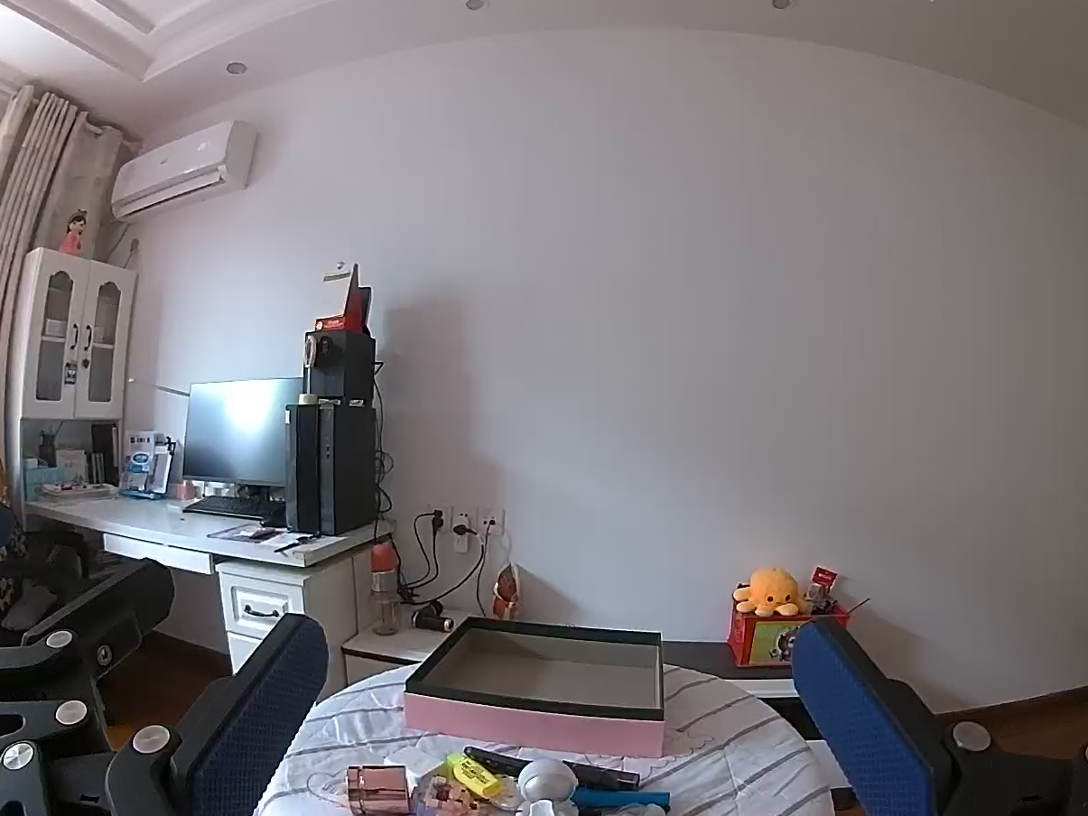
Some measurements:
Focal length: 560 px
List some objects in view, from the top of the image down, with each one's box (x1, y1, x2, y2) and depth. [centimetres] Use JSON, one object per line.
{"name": "white air conditioner", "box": [111, 121, 256, 219], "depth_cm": 165.9}
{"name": "computer monitor", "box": [182, 376, 302, 487], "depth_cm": 165.0}
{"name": "black computer tower", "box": [286, 403, 377, 536], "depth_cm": 142.0}
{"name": "orange plush toy", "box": [734, 567, 801, 618], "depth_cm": 140.5}
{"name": "pink open box", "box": [404, 618, 665, 757], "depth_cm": 66.1}
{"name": "black marker", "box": [463, 746, 641, 792], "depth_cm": 43.1}
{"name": "yellow highlighter", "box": [447, 754, 503, 800], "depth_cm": 41.8}
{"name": "blue pen", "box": [572, 787, 671, 811], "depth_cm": 41.4}

